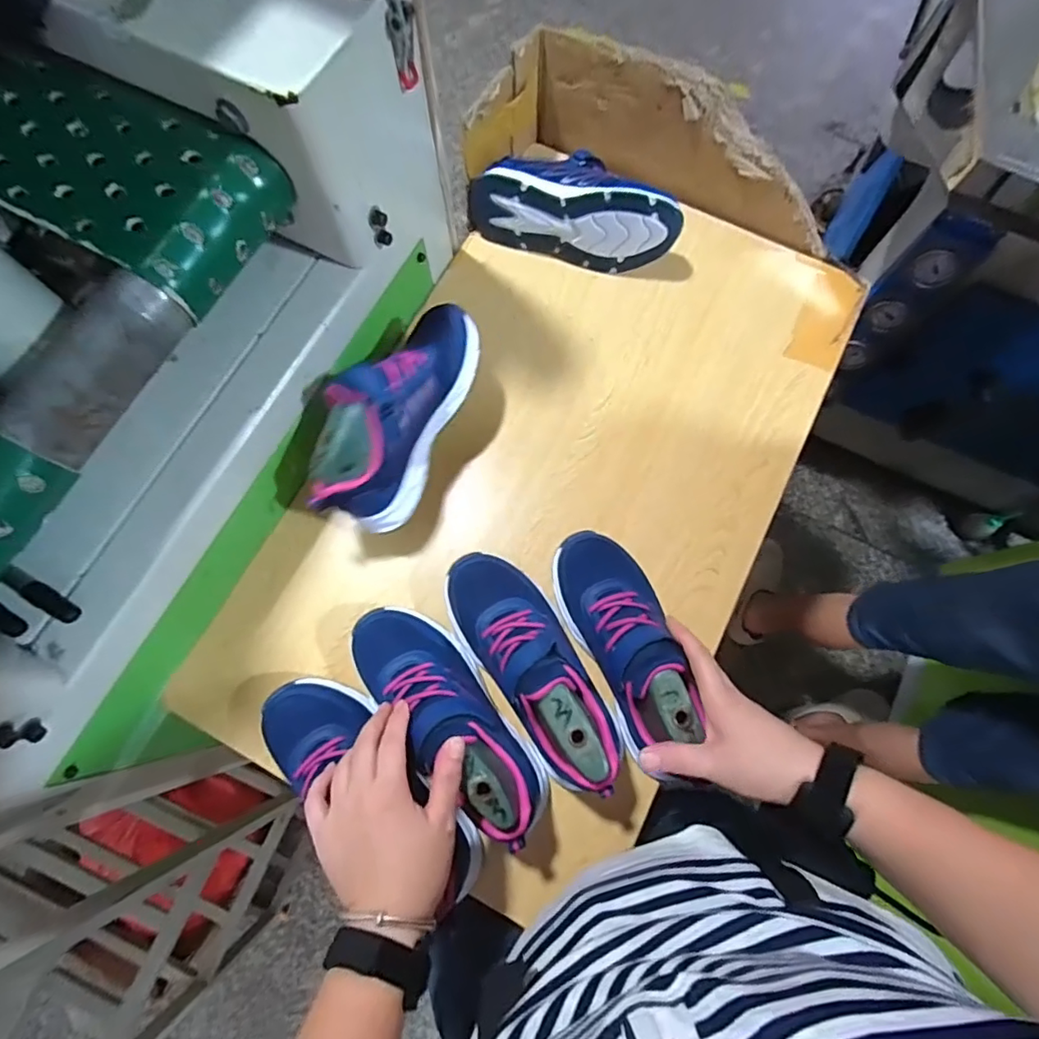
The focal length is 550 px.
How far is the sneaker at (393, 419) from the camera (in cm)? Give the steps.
Edges: (452, 304), (354, 520)
Actual size across the view: about 23.8 cm
Apparent size = sqrt((452 - 354)^2 + (520 - 304)^2) = 237 px
Depth = focal length * actual size / apparent size = 550 * 23.8 / 237 = 55.2 cm
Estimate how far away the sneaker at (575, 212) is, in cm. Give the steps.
Edges: (470, 180), (678, 239)
Actual size across the view: about 25.4 cm
Apparent size = sqrt((678 - 470)^2 + (239 - 180)^2) = 216 px
Depth = focal length * actual size / apparent size = 550 * 25.4 / 216 = 64.7 cm
